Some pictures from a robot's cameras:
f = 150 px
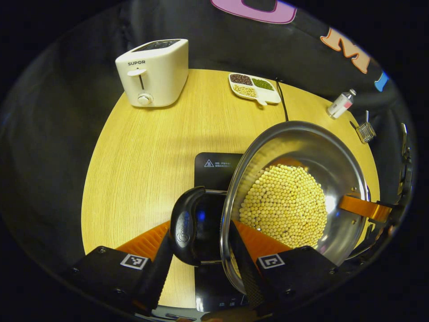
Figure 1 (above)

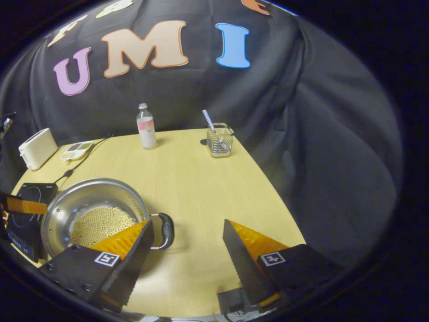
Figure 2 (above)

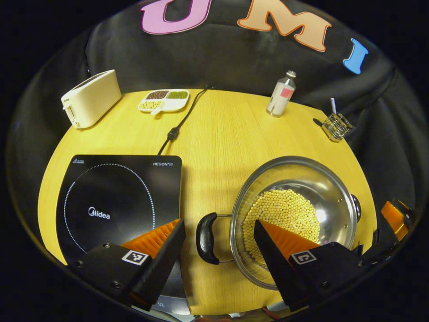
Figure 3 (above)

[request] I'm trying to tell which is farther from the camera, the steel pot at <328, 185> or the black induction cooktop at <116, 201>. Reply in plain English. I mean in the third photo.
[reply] The steel pot is more distant.
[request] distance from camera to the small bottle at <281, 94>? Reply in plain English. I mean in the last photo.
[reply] Estimated at 14 inches.
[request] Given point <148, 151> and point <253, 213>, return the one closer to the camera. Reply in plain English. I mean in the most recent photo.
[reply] Point <253, 213> is in front.
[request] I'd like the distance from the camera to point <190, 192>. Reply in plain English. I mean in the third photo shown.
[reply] It's about 10 inches away.
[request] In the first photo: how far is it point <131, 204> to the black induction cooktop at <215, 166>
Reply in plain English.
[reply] Around 6 inches.
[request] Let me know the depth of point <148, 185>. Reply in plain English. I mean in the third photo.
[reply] Around 8 inches.
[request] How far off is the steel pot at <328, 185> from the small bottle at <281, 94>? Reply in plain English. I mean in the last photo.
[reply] Looks like 13 inches.
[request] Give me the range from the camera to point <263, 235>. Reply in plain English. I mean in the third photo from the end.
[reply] That's 4 inches.
